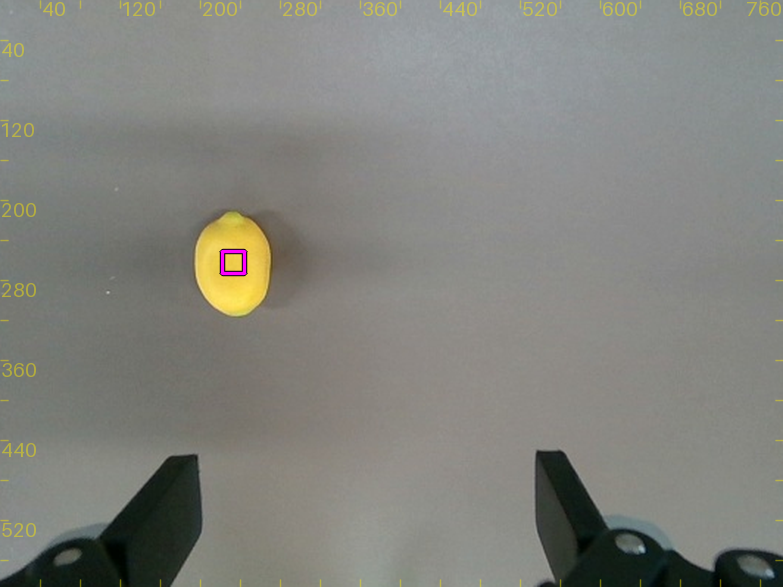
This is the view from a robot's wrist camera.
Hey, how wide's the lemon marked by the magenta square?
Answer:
About 0.064 m.
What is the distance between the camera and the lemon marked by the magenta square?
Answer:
About 0.463 m.
